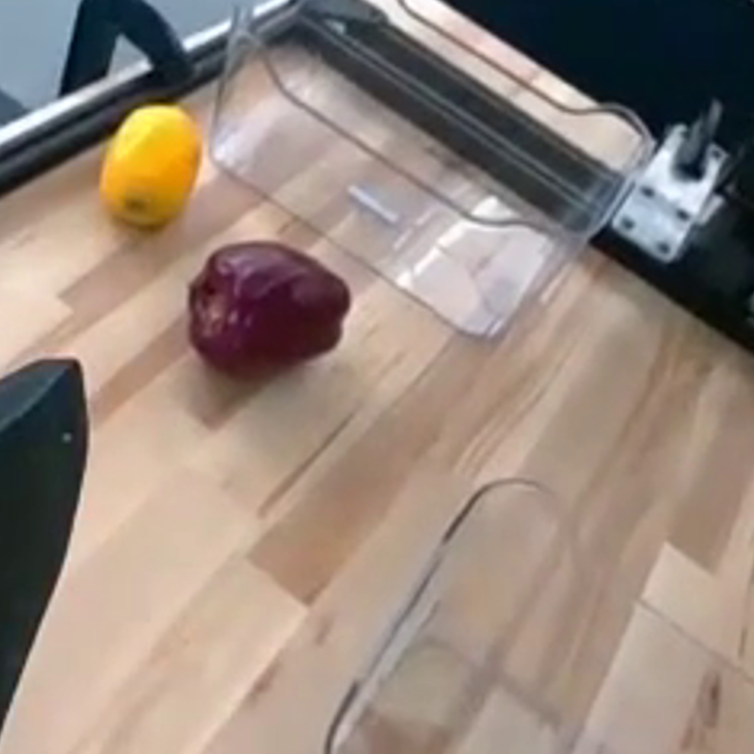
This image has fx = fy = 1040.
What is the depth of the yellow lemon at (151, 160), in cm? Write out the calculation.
Real size ≈ 7.1 cm
Opposite edges: (135, 226), (165, 107)
Apparent size = √((165 - 135)² + (226 - 107)²) = 123 px
Depth = focal length × real size / apparent size = 1040 × 7.1 / 123 = 60.0 cm
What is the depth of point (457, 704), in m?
0.469
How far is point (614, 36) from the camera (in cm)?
170.8
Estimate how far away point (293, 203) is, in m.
0.671
